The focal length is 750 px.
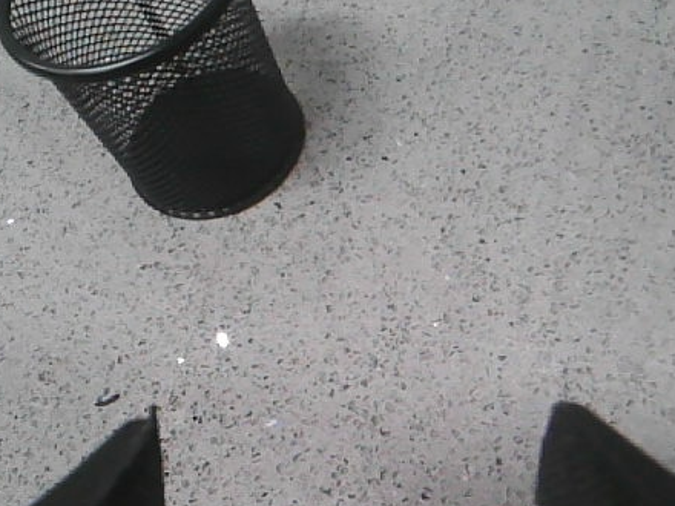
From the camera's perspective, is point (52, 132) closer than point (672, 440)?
No

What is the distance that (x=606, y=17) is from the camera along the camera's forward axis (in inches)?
12.86

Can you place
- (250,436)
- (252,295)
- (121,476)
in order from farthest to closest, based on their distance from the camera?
(252,295) → (250,436) → (121,476)

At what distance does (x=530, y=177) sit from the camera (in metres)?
0.30

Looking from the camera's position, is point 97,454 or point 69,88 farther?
point 69,88

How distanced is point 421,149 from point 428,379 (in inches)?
3.96

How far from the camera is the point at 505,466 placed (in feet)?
0.81

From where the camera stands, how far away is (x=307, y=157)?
32.4cm

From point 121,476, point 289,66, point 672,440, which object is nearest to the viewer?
point 121,476

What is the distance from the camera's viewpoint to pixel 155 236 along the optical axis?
320 mm

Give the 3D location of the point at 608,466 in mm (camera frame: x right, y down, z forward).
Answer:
(33, 26, 90)

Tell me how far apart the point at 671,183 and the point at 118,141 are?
206 millimetres

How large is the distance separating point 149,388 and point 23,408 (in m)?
0.05

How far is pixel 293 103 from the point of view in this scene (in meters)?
0.33

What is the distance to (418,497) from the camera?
0.25 metres

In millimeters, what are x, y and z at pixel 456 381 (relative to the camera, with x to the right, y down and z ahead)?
(42, 45, 263)

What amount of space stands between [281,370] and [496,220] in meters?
0.10

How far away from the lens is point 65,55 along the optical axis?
29.4 cm

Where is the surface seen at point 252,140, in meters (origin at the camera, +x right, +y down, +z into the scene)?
(-0.033, -0.044, 0.295)

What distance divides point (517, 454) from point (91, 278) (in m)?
0.18

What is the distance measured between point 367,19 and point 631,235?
0.16 metres

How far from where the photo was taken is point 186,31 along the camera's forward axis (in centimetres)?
23.4

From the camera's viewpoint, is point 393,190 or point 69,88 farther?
point 393,190
